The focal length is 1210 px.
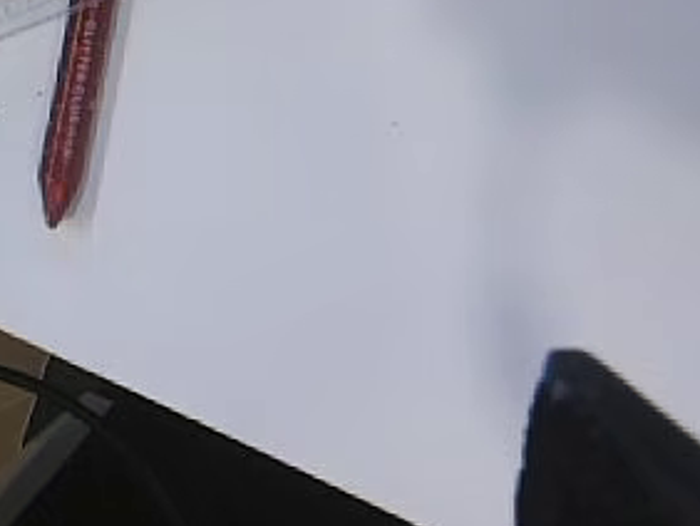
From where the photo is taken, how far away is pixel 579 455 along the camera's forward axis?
0.11 metres

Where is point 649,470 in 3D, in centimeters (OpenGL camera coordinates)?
(2.2, -1.5, -9.7)

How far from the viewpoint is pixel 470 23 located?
36.0cm

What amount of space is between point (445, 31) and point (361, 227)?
6.4cm

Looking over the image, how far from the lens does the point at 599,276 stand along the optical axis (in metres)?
0.35

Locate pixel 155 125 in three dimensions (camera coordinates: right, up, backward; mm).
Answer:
(-63, 44, -389)

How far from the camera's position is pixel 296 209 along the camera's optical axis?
37.7cm

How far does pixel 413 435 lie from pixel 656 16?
139 millimetres

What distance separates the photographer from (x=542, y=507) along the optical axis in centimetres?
11.7

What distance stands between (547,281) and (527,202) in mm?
23

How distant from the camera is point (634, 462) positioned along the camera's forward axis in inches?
3.88

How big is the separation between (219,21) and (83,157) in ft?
0.21

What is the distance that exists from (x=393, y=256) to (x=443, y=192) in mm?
24

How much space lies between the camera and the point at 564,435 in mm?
109

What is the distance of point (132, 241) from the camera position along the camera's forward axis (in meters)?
0.39

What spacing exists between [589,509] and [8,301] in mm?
329

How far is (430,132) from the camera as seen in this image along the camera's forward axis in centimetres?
36.4

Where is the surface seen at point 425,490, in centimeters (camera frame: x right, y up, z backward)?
(2.1, -6.6, -36.9)
